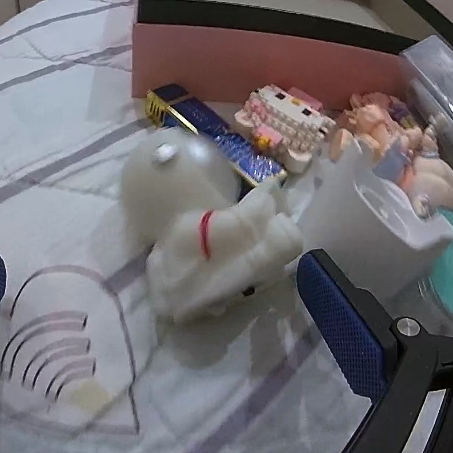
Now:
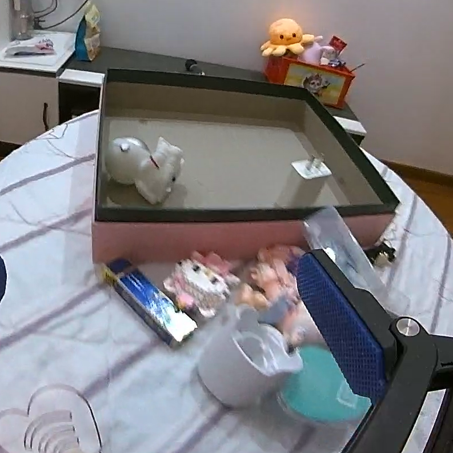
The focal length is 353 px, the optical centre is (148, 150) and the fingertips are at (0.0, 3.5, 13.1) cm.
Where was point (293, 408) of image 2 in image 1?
[443, 304]
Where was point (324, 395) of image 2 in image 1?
out of view
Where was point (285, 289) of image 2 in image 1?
[399, 137]
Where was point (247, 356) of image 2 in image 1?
[381, 216]
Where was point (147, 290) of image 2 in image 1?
[212, 123]
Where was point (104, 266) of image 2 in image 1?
[150, 95]
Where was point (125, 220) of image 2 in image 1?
[179, 22]
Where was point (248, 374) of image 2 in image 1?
[387, 245]
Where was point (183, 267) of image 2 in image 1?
[262, 94]
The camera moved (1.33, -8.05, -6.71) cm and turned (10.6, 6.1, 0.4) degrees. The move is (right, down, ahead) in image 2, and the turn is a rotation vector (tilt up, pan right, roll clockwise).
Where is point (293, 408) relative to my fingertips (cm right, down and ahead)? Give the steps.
Match in image 1: (443, 304)
Lens distortion: too large to triangulate
Depth by eye ≈ 15.0 cm
Right of the camera ≈ 8.4 cm
Down from the camera ≈ 14.9 cm
From the fingertips = (right, down, depth) - fingertips = (8.4, 14.9, 15.0) - (0.0, 3.5, 13.1) = (8.4, 11.4, 1.9) cm
Between the fingers? no
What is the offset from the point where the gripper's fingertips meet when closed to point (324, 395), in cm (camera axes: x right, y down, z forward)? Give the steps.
Match in image 1: out of view, so can't triangulate
Depth by eye ≈ 15.5 cm
Right of the camera ≈ 10.7 cm
Down from the camera ≈ 14.8 cm
From the fingertips = (right, down, depth) - fingertips = (10.7, 14.8, 15.5) - (0.0, 3.5, 13.1) = (10.7, 11.3, 2.4) cm
Between the fingers? no
